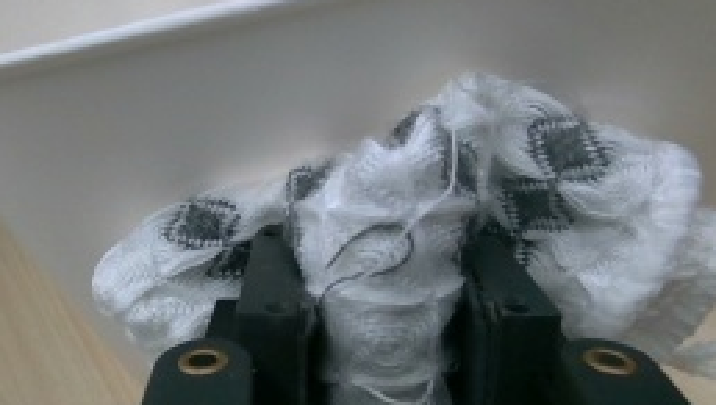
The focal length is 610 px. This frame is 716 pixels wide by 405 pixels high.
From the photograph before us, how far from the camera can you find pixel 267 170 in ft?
0.31

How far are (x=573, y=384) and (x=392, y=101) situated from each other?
0.05 meters

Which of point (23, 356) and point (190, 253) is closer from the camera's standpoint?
point (190, 253)

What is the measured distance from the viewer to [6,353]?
0.742 ft

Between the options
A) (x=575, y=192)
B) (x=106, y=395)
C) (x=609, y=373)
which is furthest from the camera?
(x=106, y=395)

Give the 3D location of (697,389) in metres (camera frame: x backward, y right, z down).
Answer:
(-0.188, 0.103, 0.057)

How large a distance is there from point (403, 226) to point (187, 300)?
0.04 m

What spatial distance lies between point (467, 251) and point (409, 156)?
0.059 ft

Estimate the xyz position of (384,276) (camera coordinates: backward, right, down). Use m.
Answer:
(-0.077, 0.003, 0.009)

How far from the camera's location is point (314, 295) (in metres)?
0.08

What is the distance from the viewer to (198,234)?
91 millimetres

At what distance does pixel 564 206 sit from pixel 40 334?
0.22m

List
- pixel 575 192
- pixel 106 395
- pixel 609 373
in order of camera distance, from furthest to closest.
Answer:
pixel 106 395
pixel 575 192
pixel 609 373

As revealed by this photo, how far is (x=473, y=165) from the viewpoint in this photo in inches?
3.24

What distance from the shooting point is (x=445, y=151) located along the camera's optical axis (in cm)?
8.0

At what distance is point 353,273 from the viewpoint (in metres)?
0.08

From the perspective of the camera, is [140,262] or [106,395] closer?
[140,262]

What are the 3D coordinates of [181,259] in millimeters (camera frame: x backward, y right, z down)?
(-91, -27, 9)

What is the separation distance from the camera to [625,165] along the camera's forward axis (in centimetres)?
8.9

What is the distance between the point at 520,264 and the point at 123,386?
175 mm

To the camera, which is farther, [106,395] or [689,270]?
[106,395]

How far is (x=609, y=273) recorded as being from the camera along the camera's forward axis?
0.09m

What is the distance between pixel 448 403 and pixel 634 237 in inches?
1.43
